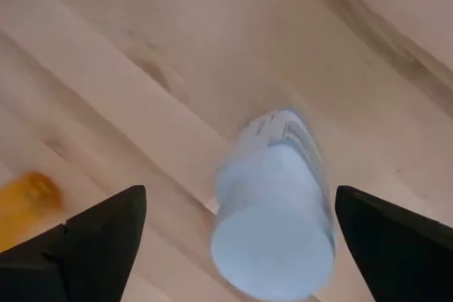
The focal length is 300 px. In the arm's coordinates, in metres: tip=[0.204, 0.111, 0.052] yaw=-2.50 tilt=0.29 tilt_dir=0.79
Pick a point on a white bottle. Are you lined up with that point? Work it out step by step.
White bottle: at (274, 219)
Going straight down, the gripper lands at: (244, 195)
Gap right in the picture ≈ 0.012 m
Gap up in the picture ≈ 0.007 m (measured in the arm's xy plane; from this camera angle, the point appears below the landing spot)
Picture right, in the arm's axes = (cos(yaw), sin(yaw)) = (cos(-2.50), sin(-2.50)) = (-0.801, -0.598)
Picture up, in the arm's axes = (-sin(yaw), cos(yaw)) = (0.598, -0.801)
Move = gap right × picture right + gap up × picture up = 0.012 × (-0.801, -0.598) + 0.007 × (0.598, -0.801) = (-0.005, -0.013) m
Goal = tip + move = (0.204, 0.111) + (-0.005, -0.013) = (0.199, 0.098) m
Length of the move = √((-0.005)² + (-0.013)²) = 0.014 m
Lined up (within 0.02 m)? 0.014 < 0.02, so yes
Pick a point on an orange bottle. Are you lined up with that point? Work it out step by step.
Orange bottle: at (6, 210)
Going straight down, the gripper lands at: (244, 195)
Gap right in the picture ≈ -0.157 m
Gap up in the picture ≈ -0.054 m
Picture right, in the arm's axes = (cos(yaw), sin(yaw)) = (cos(-2.50), sin(-2.50)) = (-0.801, -0.598)
Picture up, in the arm's axes = (-sin(yaw), cos(yaw)) = (0.598, -0.801)
Move = gap right × picture right + gap up × picture up = -0.157 × (-0.801, -0.598) + (-0.054) × (0.598, -0.801) = (0.093, 0.137) m
Goal = tip + move = (0.204, 0.111) + (0.093, 0.137) = (0.297, 0.248) m
Length of the move = √(0.093² + 0.137²) = 0.166 m
Lined up (within 0.02 m)? 0.166 ≥ 0.02, so no
